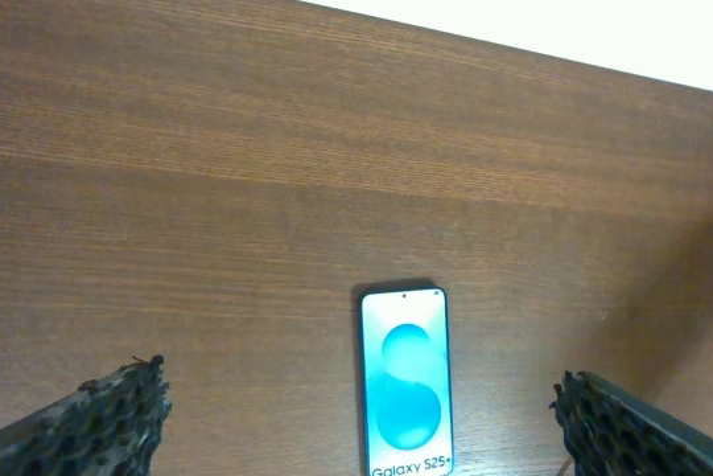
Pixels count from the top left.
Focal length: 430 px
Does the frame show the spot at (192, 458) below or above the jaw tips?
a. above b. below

b

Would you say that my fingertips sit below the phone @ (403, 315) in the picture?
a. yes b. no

a

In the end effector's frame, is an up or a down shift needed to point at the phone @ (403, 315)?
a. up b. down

b

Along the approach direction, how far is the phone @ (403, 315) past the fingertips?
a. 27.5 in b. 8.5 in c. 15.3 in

b

